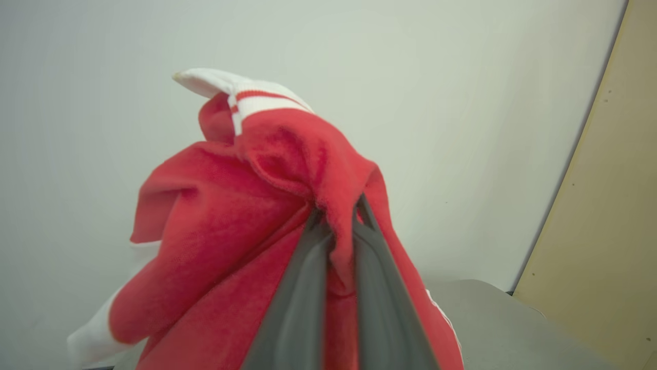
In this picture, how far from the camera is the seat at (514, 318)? about 64.1 cm
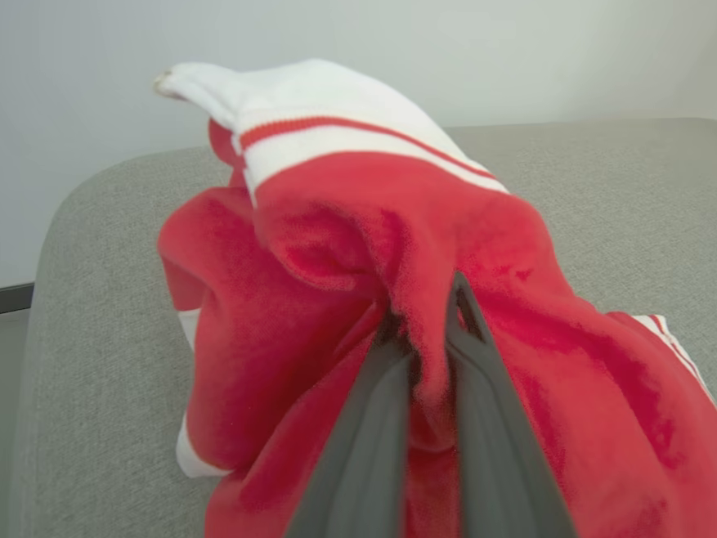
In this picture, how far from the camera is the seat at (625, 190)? about 35.5 cm
